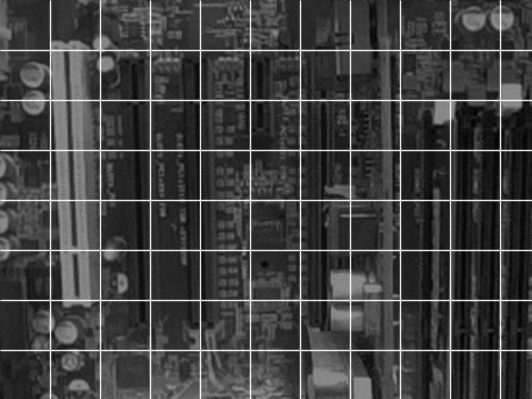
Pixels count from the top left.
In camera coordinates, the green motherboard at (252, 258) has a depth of 0.26 metres.
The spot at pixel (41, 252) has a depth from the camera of 0.27 metres.
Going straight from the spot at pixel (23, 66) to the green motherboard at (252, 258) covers 0.10 metres.
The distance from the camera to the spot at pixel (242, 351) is 0.27 metres.
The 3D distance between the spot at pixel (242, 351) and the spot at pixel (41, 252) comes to 0.08 metres.
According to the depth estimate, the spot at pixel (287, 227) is 0.26 metres from the camera.
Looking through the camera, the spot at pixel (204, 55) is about 0.26 metres away.
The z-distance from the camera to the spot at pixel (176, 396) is 0.27 metres.
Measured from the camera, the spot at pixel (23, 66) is 0.26 metres away.
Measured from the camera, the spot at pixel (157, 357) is 0.27 metres away.
